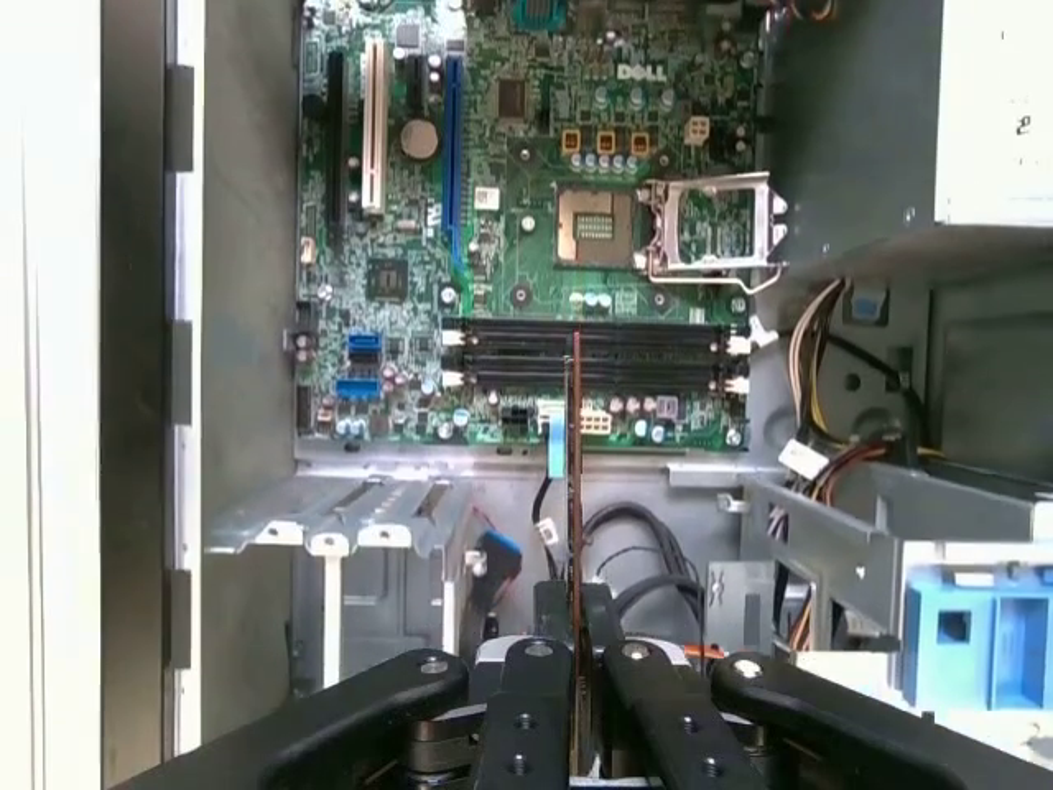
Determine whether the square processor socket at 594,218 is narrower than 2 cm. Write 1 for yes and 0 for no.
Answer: 0
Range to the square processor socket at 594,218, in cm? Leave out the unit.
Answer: 34.7
